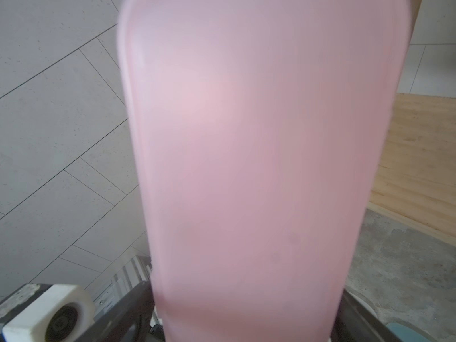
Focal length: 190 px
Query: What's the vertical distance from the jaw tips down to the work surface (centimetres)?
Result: 35.4
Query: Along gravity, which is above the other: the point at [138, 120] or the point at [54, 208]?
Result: point at [138, 120]
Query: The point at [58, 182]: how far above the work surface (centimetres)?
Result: 28.6
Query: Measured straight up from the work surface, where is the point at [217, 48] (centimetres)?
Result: 43.9
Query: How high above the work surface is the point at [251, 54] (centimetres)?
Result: 43.5
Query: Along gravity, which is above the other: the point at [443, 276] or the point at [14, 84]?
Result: point at [14, 84]
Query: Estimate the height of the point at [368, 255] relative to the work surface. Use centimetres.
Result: 0.0
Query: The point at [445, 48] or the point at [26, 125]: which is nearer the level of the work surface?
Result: point at [445, 48]
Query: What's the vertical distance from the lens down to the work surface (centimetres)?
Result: 45.4
